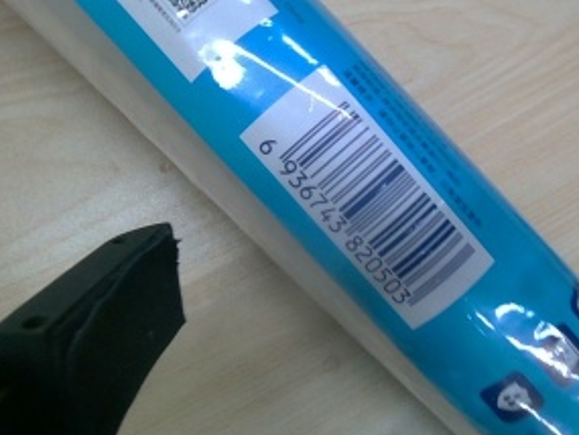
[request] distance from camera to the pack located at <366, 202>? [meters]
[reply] 0.10
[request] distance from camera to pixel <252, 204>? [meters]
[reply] 0.11
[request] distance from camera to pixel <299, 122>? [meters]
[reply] 0.09
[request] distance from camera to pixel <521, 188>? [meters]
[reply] 0.17
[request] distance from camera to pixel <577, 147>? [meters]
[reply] 0.18
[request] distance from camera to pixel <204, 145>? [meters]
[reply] 0.10
